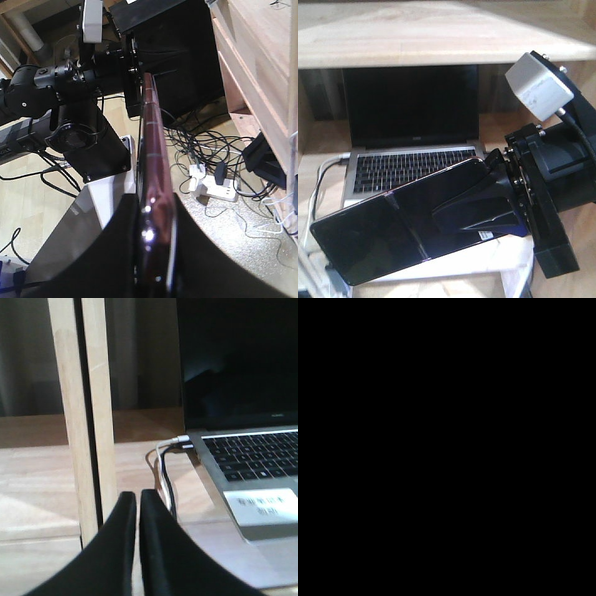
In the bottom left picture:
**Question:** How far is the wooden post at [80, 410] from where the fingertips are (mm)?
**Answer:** Distance from the claw tips to the wooden post at [80, 410] is estimated at 174 mm.

